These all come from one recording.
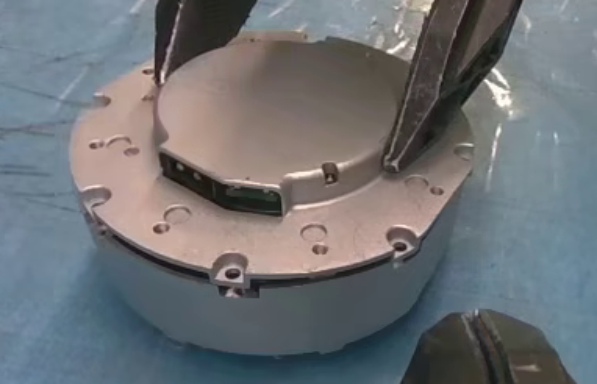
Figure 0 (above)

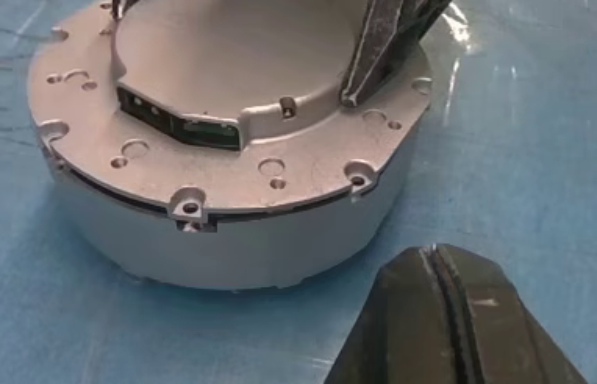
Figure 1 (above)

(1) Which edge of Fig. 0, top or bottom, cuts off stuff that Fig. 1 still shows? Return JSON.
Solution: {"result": "bottom"}
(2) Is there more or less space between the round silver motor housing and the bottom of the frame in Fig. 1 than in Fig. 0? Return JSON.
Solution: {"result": "more"}
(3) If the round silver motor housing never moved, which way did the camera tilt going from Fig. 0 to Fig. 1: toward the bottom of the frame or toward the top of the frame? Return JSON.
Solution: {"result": "toward the bottom of the frame"}
